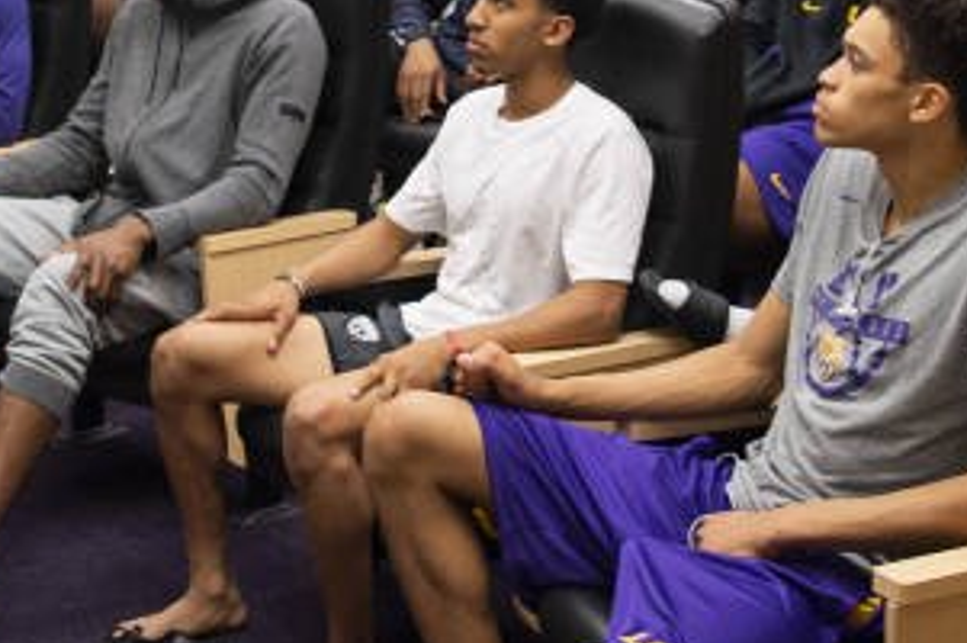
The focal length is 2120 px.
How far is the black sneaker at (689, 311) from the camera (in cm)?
287.1
